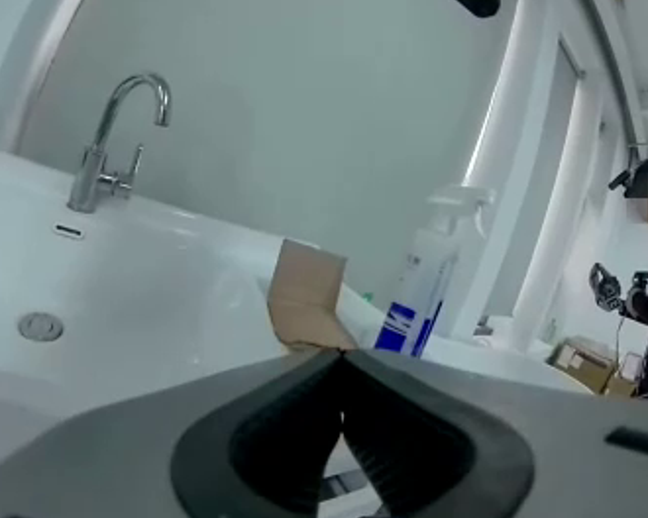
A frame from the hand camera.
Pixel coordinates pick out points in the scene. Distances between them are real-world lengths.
the spot at (342, 38) to the spot at (605, 201) straight line	108.5 in
the faucet camera depth	16.8 in
